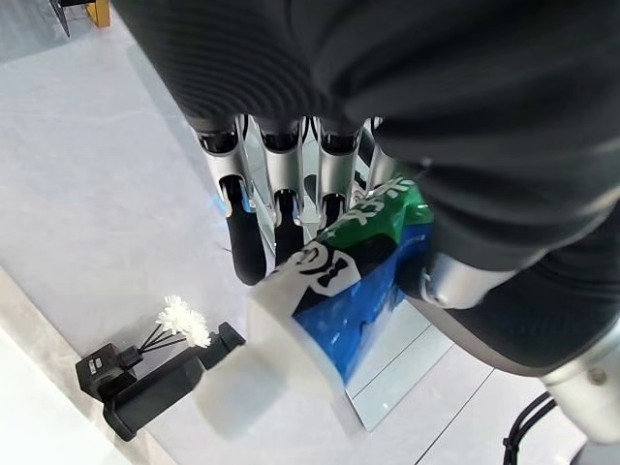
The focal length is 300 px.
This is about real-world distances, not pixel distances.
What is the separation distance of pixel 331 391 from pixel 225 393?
2.7 cm

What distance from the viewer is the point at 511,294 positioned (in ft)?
0.458

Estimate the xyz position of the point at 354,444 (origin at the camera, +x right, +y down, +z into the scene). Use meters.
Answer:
(0.079, 0.409, 0.644)

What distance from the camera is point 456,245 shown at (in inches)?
3.29

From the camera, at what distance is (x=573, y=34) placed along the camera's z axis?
0.126ft

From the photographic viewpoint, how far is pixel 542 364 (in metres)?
0.129

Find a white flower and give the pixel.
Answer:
(177, 318)

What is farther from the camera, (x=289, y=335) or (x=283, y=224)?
(x=283, y=224)

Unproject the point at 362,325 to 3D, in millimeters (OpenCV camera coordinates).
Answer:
(13, 21, 86)

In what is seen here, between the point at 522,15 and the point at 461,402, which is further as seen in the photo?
the point at 461,402

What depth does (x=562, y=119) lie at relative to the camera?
0.149 feet

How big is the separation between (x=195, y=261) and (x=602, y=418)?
456 millimetres

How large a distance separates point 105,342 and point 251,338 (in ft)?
1.390

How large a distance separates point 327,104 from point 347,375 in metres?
0.070

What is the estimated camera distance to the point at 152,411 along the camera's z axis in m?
0.372

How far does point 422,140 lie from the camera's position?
0.060 m

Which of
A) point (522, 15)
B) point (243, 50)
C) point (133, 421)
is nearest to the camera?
point (522, 15)

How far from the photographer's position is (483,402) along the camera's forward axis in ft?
2.870
